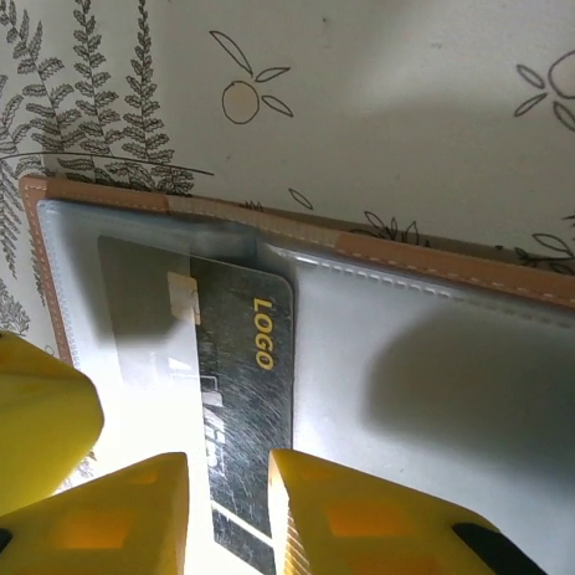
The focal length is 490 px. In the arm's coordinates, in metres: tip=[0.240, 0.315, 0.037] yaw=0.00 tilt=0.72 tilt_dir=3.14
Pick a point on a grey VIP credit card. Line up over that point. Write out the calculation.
Grey VIP credit card: at (240, 307)
Going straight down, the gripper lands at: (282, 425)
Offset right in the picture ~ -0.010 m
Offset up in the picture ~ 0.026 m
Picture right, in the arm's axes = (cos(yaw), sin(yaw)) = (cos(0.00), sin(0.00)) = (1.000, 0.000)
Picture up, in the arm's axes = (-sin(yaw), cos(yaw)) = (0.000, 1.000)
Move = offset right * picture right + offset up * picture up = -0.010 * (1.000, 0.000) + 0.026 * (0.000, 1.000) = (-0.010, 0.026) m
Goal = tip + move = (0.240, 0.315) + (-0.010, 0.026) = (0.230, 0.341) m
Distance to move = sqrt((-0.010)**2 + 0.026**2) = 0.028 m
Already lined up (within 0.02 m)? 0.028 >= 0.02, so no
